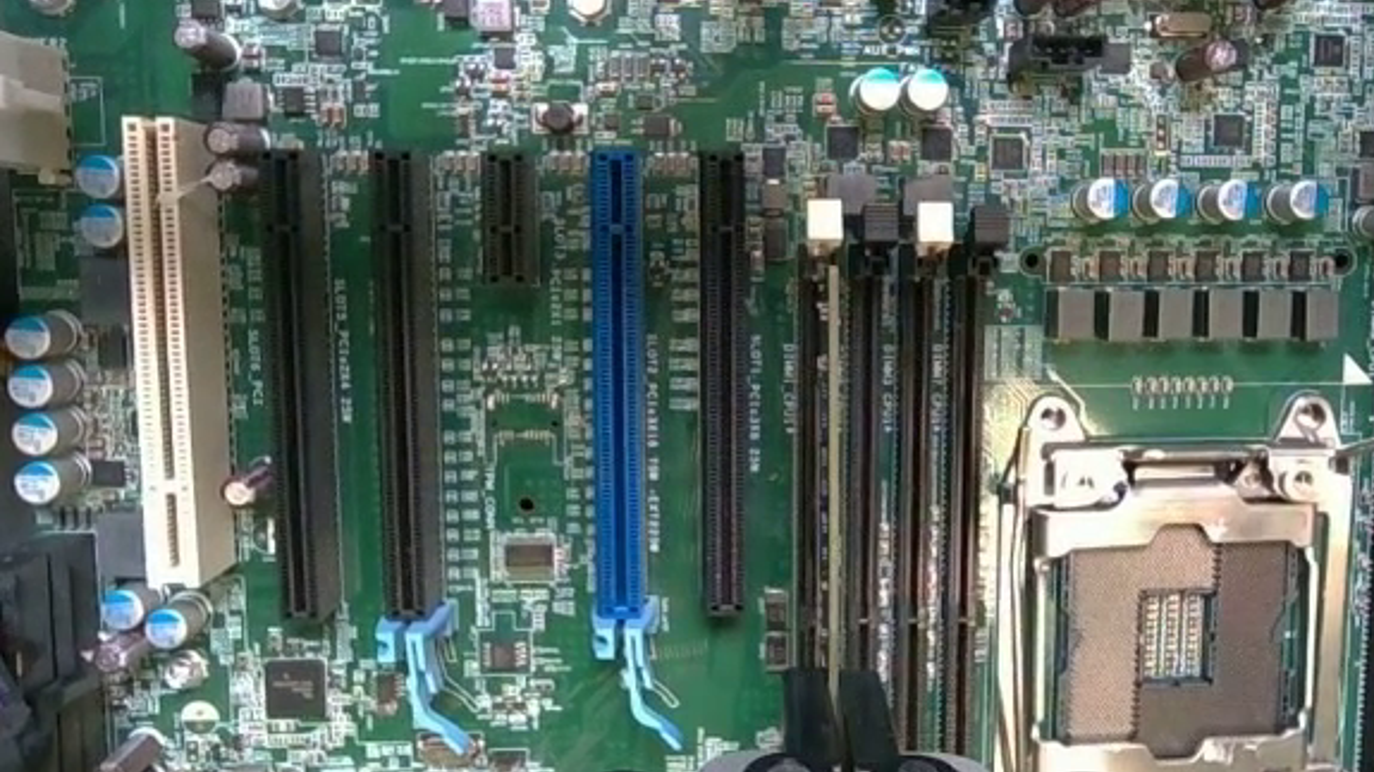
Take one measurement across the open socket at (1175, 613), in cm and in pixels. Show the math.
Actual size ≈ 7.7 cm
Endpoints: (1002, 610), (1346, 616)
Apparent size = √((1346 − 1002)² + (616 − 610)²) = 344 px
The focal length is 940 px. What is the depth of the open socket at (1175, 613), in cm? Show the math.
Depth = focal length × actual size / apparent size = 940 × 7.7 / 344 = 21.0 cm
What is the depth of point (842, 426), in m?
0.193
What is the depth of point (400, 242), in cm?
18.0
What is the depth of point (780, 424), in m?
0.194
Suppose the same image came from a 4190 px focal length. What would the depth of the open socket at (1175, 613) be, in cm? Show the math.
Depth = focal length × actual size / apparent size = 4190 × 7.7 / 344 = 93.8 cm
